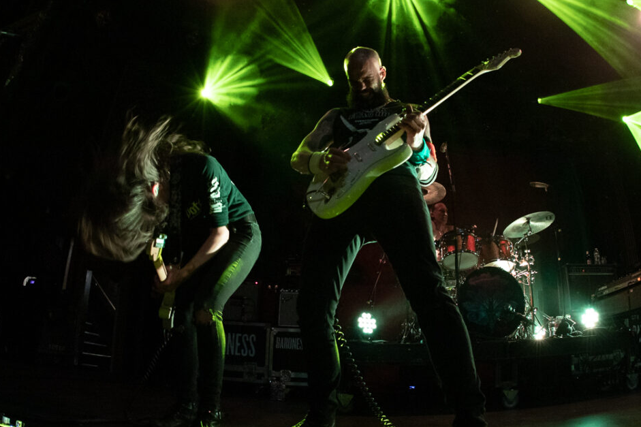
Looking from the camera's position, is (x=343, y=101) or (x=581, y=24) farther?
(x=343, y=101)

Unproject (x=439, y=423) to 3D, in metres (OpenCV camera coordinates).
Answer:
(0.83, 1.46, 3.33)

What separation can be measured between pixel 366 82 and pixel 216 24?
213 inches

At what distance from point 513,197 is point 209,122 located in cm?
603

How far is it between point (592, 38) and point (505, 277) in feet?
15.4

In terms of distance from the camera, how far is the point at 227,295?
263cm

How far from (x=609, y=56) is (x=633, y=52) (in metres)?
0.35

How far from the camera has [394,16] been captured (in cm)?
737

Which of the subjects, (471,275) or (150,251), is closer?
(150,251)

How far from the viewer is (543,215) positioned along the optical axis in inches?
252

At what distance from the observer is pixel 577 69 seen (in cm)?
808

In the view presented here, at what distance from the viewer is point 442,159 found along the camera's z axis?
9.23 meters

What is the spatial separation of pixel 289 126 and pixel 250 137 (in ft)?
2.50

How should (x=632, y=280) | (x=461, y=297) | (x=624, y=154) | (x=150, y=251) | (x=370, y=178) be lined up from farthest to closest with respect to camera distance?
1. (x=624, y=154)
2. (x=632, y=280)
3. (x=461, y=297)
4. (x=150, y=251)
5. (x=370, y=178)

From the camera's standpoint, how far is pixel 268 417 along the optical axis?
349 cm

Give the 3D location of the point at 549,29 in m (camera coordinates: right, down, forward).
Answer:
(3.37, -2.71, 7.31)

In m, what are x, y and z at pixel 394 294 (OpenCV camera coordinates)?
(1.15, 1.27, 7.51)

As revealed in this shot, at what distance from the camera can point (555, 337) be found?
4.72 metres

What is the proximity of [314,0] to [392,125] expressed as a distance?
5518 millimetres

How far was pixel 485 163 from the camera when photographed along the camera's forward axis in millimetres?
9800

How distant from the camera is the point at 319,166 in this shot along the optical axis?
8.03 ft

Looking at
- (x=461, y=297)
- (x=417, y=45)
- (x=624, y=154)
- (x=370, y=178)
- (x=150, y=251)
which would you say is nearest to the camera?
(x=370, y=178)
